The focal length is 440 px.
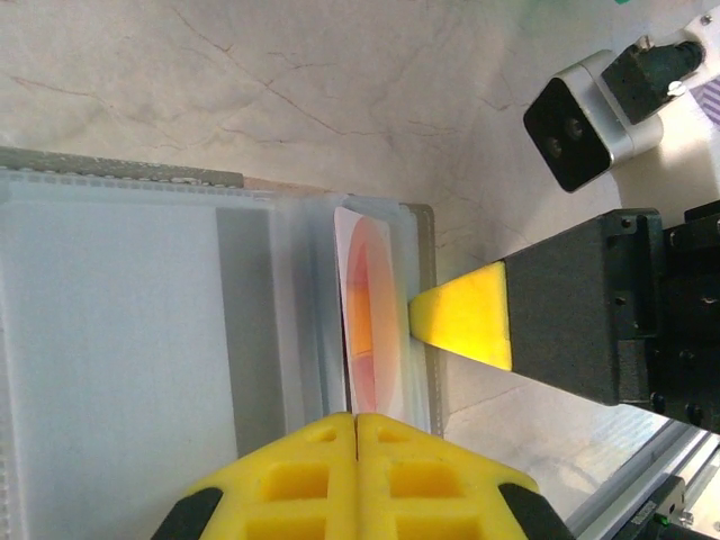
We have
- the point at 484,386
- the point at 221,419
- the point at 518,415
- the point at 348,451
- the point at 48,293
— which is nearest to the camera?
the point at 348,451

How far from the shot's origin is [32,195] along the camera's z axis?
0.095 meters

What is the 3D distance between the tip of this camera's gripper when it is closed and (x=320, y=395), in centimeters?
4.0

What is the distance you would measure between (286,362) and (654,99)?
0.147 meters

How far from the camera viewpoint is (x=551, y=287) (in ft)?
0.447

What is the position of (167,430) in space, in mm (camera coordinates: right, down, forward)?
(-45, 39, 106)

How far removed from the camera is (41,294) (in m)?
0.093

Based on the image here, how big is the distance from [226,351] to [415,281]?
0.085 metres

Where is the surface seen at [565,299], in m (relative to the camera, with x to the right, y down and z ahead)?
(0.065, 0.009, 0.134)

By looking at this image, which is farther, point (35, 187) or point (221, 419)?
point (221, 419)

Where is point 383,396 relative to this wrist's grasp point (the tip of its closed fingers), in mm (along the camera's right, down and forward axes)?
(9, 7, 55)

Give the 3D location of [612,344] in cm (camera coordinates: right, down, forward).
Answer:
(7.6, 2.2, 12.9)

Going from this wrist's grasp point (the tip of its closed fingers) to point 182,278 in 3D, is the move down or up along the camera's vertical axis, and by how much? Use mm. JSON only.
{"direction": "up", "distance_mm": 33}

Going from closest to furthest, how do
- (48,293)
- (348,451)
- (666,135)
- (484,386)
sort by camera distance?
(348,451), (48,293), (666,135), (484,386)

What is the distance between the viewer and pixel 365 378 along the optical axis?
0.135 meters

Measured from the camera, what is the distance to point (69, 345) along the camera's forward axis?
0.095 metres

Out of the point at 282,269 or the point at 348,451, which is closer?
the point at 348,451

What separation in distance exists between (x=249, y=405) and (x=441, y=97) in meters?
0.146

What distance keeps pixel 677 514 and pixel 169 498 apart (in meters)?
0.471

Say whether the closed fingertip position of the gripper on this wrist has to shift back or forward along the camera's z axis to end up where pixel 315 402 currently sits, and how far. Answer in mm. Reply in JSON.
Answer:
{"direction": "forward", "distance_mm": 38}

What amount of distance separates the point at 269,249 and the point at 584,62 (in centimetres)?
12.9

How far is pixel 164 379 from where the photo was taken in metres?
0.106

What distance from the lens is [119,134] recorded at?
0.106m

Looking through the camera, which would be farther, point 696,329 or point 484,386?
point 484,386

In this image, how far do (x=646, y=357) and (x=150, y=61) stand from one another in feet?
0.542

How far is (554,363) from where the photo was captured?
13.5 centimetres

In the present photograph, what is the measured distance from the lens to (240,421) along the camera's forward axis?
0.119m
